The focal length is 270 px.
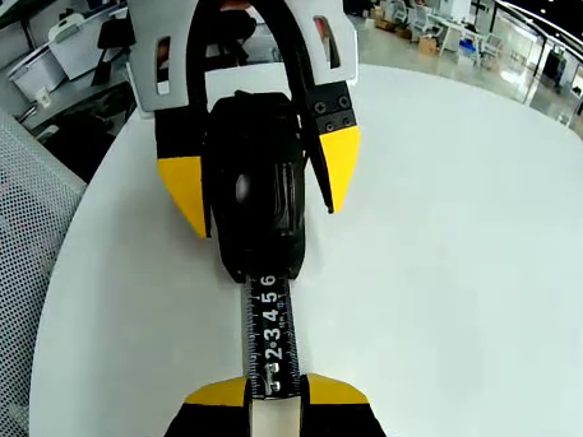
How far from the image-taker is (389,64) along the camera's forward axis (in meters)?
2.41

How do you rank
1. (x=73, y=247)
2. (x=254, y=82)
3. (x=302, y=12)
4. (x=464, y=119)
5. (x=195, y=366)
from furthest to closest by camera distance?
(x=254, y=82)
(x=464, y=119)
(x=73, y=247)
(x=195, y=366)
(x=302, y=12)

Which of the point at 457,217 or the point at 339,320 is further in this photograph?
the point at 457,217

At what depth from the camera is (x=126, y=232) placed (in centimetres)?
17.6

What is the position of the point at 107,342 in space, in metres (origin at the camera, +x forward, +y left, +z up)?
(0.125, 0.113, -0.074)

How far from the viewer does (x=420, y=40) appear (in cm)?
291.3

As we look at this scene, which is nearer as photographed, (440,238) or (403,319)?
(403,319)

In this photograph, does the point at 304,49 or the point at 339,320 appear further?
the point at 339,320

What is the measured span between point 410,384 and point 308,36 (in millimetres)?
175

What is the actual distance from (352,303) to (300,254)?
0.138ft

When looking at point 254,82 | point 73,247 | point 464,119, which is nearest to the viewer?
point 73,247

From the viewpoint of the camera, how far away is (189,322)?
0.14 m

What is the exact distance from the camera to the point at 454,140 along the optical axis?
0.837 ft

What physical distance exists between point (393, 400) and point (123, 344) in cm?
15.6

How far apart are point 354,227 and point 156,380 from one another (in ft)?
0.51

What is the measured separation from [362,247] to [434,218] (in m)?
0.07

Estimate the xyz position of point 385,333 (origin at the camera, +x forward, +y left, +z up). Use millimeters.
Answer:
(132, -52, -62)

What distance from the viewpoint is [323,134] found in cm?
12.3

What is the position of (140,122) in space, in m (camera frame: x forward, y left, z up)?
(0.292, 0.189, 0.127)

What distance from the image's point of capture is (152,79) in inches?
3.89

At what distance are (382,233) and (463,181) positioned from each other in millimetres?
114

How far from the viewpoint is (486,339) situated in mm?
123

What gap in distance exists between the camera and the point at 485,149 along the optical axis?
25.2 cm
